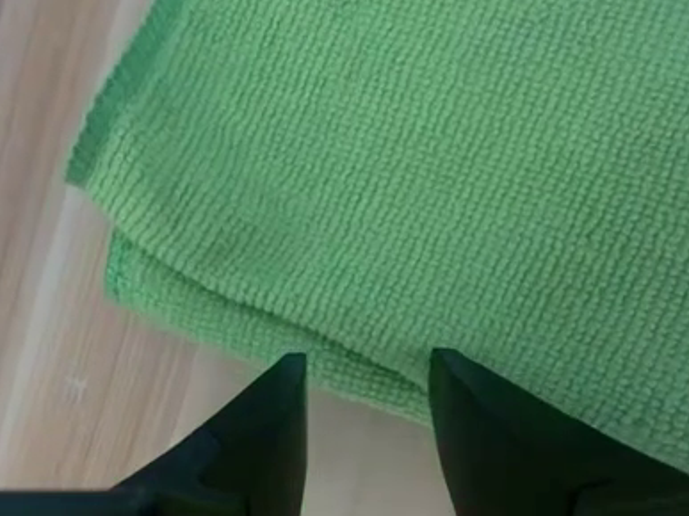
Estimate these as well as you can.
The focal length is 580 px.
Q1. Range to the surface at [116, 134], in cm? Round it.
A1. 12 centimetres

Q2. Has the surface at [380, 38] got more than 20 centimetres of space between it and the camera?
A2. Nope

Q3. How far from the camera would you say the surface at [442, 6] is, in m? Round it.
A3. 0.12 metres

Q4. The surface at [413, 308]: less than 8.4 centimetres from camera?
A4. Nope

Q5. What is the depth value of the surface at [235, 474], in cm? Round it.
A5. 6 centimetres

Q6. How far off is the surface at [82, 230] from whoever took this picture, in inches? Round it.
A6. 6 inches

